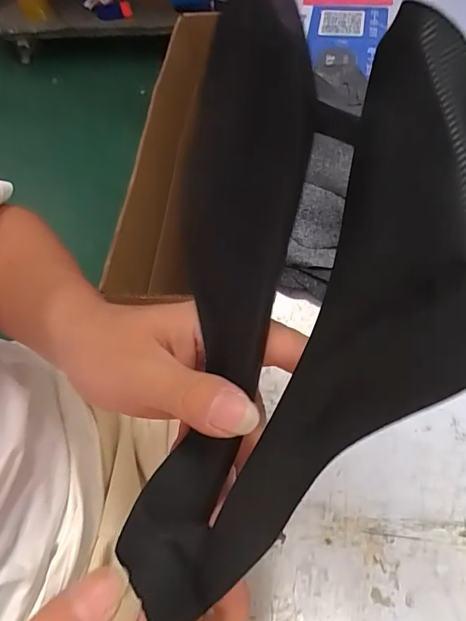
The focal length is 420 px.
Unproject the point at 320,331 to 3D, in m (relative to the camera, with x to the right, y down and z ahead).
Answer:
(0.037, 0.008, 0.168)

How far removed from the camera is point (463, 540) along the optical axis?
24.6 cm

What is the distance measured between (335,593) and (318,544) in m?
0.026

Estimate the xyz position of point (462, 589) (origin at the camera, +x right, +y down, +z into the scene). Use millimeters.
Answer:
(135, 161, 235)

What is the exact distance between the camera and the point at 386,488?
0.268 meters

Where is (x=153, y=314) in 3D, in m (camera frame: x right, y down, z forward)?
(-0.038, 0.001, 0.228)

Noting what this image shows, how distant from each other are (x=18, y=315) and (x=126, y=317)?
0.127 metres

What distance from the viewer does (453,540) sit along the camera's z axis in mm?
247

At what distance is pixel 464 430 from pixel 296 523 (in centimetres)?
12.8

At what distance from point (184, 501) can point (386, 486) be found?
0.137 meters

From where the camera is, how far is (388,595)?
0.243 metres

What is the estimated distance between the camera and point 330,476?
279mm

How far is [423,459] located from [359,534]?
63 mm

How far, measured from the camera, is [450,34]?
113 mm

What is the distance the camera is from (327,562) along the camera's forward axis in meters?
0.257

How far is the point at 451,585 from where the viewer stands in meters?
0.237

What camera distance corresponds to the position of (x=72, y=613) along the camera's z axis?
0.584ft
